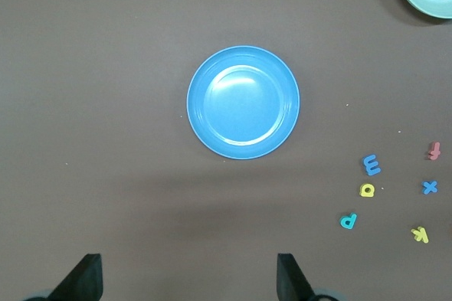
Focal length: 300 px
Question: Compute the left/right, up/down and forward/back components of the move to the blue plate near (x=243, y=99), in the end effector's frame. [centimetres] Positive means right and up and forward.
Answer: (+7.1, +11.7, +38.3)

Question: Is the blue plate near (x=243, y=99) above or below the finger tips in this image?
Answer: above

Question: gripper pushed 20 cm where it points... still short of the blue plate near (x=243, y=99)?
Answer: yep

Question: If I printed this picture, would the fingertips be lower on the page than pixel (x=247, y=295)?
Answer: nope

